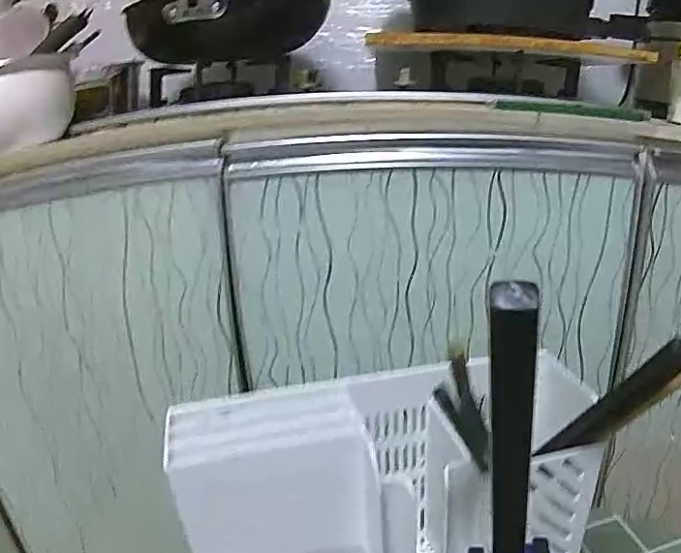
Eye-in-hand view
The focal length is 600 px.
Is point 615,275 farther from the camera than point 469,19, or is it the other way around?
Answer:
point 469,19
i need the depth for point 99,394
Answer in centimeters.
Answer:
about 71 cm
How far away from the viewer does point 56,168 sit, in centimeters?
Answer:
about 63 cm
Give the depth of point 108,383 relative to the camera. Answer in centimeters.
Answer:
about 71 cm
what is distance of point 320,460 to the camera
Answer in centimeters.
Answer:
about 29 cm
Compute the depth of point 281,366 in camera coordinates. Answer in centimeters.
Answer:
about 69 cm
